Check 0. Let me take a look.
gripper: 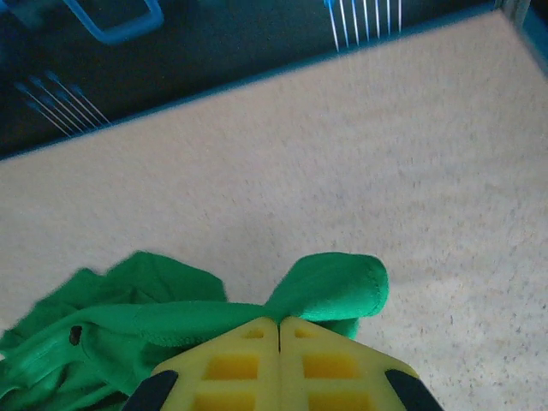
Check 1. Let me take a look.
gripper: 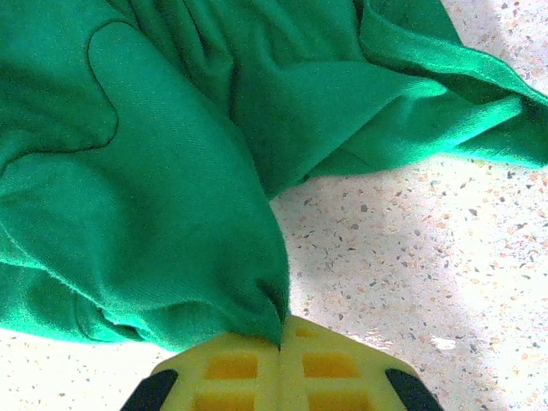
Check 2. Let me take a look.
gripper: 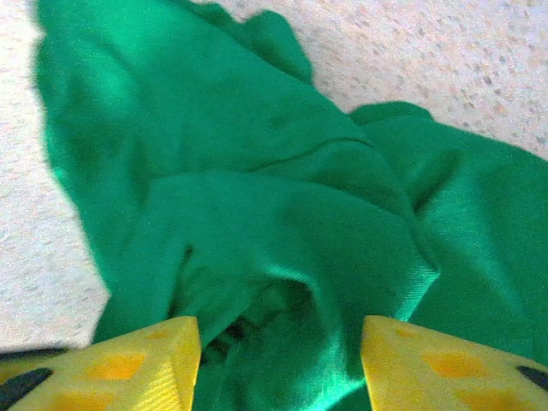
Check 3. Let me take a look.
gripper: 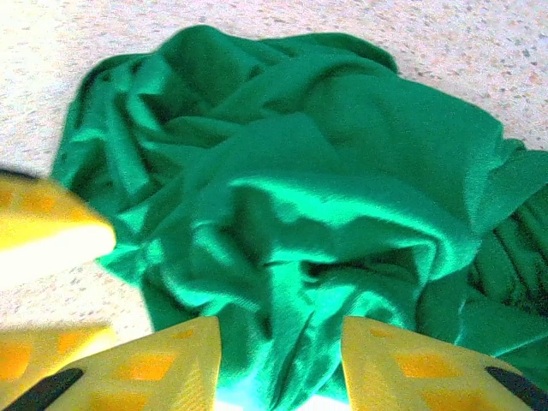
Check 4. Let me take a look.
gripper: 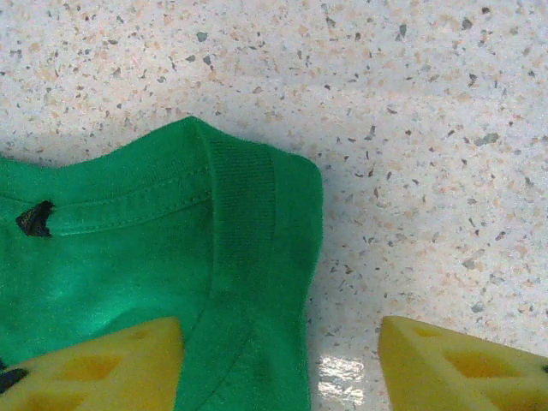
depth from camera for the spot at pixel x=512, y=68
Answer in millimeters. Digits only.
108
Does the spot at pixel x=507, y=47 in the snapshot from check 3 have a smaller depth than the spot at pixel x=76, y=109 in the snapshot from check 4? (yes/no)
No
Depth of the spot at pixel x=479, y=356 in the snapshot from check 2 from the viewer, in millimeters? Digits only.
67
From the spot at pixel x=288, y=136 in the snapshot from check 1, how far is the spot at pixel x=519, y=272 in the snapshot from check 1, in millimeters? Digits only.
125
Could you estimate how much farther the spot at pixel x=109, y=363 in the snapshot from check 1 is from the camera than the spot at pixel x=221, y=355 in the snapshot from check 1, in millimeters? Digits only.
138
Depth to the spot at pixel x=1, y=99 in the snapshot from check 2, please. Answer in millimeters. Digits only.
265
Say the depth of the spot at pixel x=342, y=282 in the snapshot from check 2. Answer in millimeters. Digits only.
116
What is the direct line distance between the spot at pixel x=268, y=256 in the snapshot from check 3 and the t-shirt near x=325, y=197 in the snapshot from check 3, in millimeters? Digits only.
32
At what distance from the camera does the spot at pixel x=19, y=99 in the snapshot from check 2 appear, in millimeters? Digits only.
260
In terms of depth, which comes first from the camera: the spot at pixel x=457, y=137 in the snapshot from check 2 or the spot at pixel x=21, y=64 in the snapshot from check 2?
spot at pixel x=457, y=137 in the snapshot from check 2
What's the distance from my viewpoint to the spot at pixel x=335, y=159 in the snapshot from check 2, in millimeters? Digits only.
138
